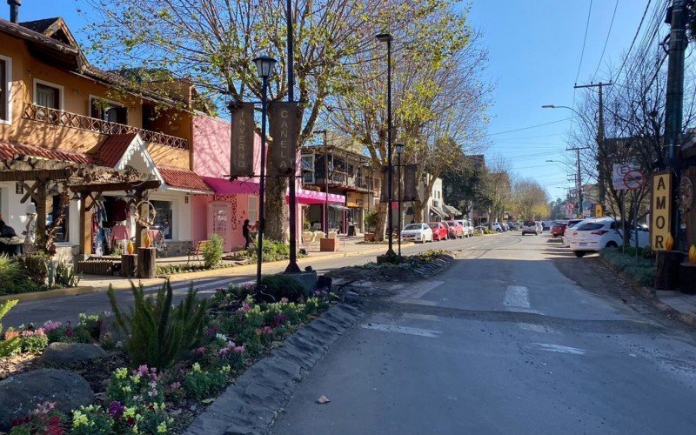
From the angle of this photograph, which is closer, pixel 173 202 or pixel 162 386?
pixel 162 386

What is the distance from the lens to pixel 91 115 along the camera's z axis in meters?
18.4

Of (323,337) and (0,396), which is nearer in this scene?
(0,396)

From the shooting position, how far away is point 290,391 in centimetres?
491

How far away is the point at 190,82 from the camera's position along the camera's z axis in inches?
682

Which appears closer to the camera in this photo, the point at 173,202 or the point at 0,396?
the point at 0,396

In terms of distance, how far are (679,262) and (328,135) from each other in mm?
27561

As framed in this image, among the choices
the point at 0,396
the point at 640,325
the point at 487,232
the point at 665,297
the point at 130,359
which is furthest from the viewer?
the point at 487,232

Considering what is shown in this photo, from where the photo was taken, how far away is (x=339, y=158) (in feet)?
144

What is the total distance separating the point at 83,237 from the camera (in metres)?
16.5

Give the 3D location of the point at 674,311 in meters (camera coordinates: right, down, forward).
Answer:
(5.91, 1.71, 9.43)

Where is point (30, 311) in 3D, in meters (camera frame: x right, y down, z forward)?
(-5.63, 1.68, 9.25)

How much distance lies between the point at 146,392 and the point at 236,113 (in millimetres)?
6900

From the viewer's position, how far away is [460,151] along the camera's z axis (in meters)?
37.7

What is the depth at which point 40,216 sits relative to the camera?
11969 mm

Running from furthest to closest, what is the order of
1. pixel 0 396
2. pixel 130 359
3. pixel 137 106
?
1. pixel 137 106
2. pixel 130 359
3. pixel 0 396

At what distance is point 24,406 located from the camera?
3531 millimetres

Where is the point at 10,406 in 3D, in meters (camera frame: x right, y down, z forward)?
(-2.28, 1.28, 3.51)

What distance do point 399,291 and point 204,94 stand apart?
36.5 ft

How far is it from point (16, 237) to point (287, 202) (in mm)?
15366

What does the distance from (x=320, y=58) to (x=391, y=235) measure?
239 inches

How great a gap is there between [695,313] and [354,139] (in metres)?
19.3

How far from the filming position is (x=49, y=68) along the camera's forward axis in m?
16.4
